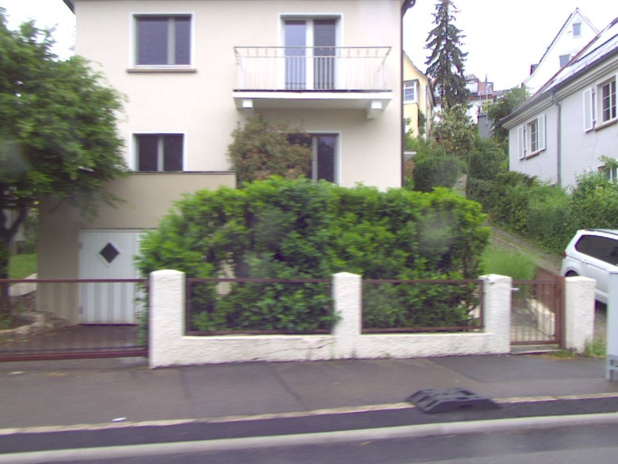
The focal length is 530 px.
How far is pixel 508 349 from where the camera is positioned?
801 centimetres

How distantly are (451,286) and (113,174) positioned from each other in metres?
6.40

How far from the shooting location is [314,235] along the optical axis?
7.49m

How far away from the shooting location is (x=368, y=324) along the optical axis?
24.8 ft

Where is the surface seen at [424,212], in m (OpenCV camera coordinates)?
(1.72, -0.28, 8.19)

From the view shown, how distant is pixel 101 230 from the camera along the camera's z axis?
11677 millimetres

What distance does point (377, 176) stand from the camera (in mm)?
14093

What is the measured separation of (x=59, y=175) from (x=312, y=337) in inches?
217

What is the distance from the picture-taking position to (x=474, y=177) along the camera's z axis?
2581cm

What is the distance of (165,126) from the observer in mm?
13765

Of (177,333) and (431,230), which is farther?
(431,230)

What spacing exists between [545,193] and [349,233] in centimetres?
1300

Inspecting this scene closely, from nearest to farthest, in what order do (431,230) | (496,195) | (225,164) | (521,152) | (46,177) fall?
(431,230) < (46,177) < (225,164) < (496,195) < (521,152)

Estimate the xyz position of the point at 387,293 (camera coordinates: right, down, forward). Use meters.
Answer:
(1.11, 0.86, 7.76)

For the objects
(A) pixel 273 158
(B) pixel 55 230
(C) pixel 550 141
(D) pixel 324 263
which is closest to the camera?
(D) pixel 324 263

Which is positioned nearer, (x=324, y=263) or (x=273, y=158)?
(x=324, y=263)

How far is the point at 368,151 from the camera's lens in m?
14.1

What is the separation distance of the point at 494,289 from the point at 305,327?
287 cm

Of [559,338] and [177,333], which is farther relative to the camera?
[559,338]

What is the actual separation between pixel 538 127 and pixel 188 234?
73.1 feet

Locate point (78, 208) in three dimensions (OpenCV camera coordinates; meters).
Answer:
(-4.90, -0.48, 11.08)

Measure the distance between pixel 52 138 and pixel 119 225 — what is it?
332 cm

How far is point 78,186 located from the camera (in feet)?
31.4
